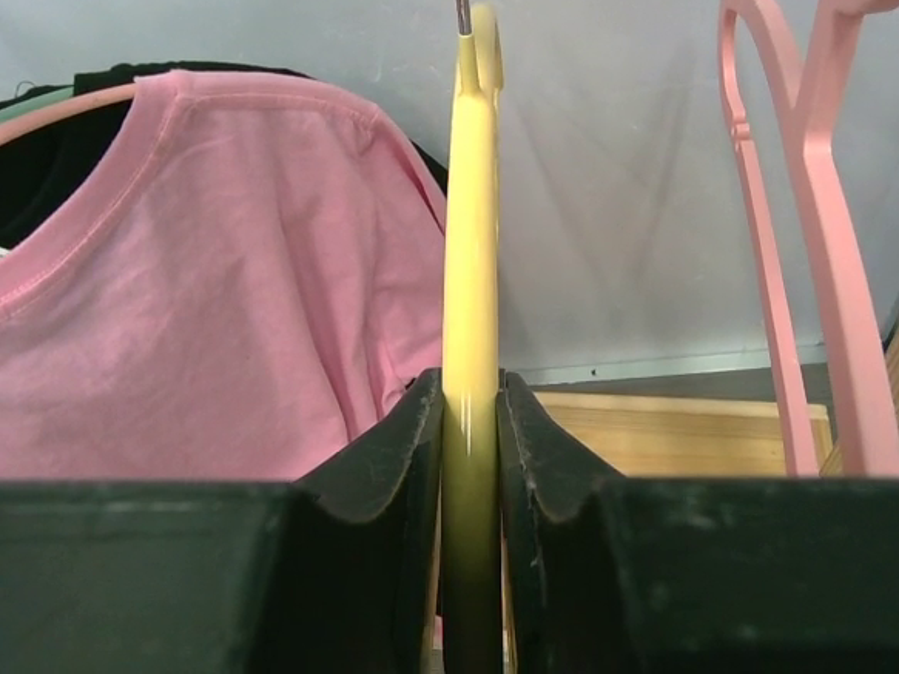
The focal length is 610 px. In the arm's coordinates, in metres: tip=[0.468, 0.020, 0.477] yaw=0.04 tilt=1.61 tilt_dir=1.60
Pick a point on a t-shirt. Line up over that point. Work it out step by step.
T-shirt: pixel (225, 304)
Spot straight below the gripper: (470, 383)
Gap right in the picture ~ -0.166 m
Gap up in the picture ~ 0.144 m
Picture right, in the arm's axes = (cos(yaw), sin(yaw)) = (cos(0.04), sin(0.04)) = (0.999, 0.040)
Picture up, in the arm's axes = (-sin(yaw), cos(yaw)) = (-0.040, 0.999)
Move = gap right * picture right + gap up * picture up = -0.166 * (0.999, 0.040) + 0.144 * (-0.040, 0.999) = (-0.172, 0.137) m
Goal = tip + move = (0.468, 0.020) + (-0.172, 0.137) = (0.296, 0.157) m
Length of the move = sqrt((-0.172)**2 + 0.137**2) = 0.220 m
Already lined up (within 0.02 m)? 0.220 >= 0.02, so no
